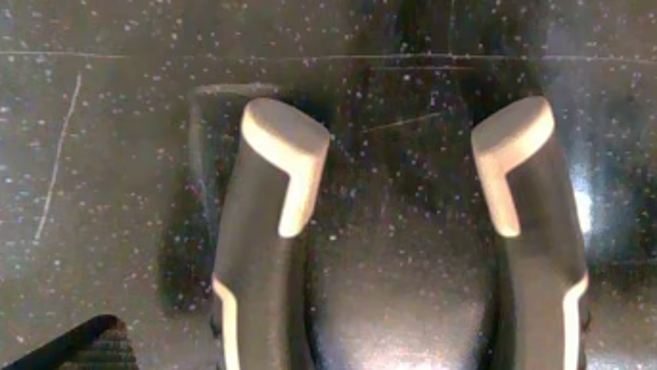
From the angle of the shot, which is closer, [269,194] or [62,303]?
[269,194]

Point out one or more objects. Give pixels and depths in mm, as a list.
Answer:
- pliers (280,261): 91 mm

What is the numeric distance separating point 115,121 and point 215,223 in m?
0.022

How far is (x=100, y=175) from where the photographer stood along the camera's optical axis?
0.106 metres

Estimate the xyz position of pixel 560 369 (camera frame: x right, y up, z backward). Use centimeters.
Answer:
(3.4, -2.7, -9.1)

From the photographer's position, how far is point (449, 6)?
90 mm

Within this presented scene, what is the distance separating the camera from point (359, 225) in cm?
10.4

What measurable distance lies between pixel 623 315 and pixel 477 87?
4.8cm

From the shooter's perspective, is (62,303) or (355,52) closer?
(355,52)

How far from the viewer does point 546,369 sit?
0.091m

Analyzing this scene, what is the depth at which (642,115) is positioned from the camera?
92mm

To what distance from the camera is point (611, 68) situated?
0.090 meters

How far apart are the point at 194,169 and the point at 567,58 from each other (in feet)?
0.202

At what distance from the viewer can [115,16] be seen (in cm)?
9.7

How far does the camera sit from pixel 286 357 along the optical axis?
0.097 metres

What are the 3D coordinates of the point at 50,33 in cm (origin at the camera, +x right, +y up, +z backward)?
(-4.1, 2.3, -9.9)

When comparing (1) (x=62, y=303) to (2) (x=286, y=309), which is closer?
(2) (x=286, y=309)

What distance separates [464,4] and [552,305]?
0.046m
